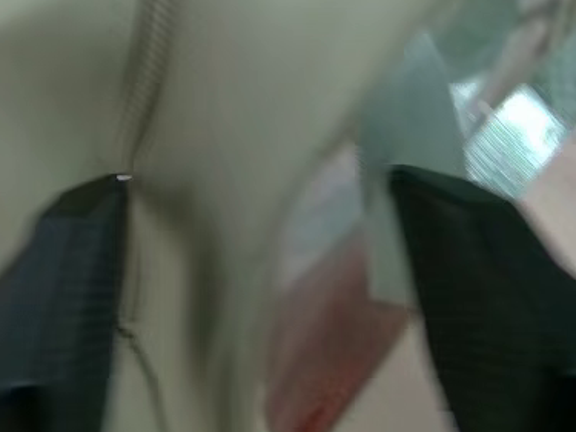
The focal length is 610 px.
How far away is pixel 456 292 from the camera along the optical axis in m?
0.08

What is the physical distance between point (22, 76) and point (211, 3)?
3.6cm

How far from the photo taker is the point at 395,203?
0.316 ft

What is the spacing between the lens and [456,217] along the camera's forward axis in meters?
0.08

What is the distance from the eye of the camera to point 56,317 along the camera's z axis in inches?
2.55

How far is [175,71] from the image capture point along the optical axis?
0.09 m

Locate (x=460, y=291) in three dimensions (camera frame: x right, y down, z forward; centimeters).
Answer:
(2.1, 0.9, 8.1)

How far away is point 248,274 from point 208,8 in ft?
0.13

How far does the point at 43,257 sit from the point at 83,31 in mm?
41

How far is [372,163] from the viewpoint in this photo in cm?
10.5

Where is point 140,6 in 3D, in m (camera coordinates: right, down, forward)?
(-0.022, -0.032, 0.089)

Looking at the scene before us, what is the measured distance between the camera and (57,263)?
69 millimetres

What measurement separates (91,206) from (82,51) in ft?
0.10

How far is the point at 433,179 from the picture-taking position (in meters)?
0.09

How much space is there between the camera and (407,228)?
0.09 metres

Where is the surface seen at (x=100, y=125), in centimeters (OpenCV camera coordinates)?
(-3.2, -1.5, 10.0)

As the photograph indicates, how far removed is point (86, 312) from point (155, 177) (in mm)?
36
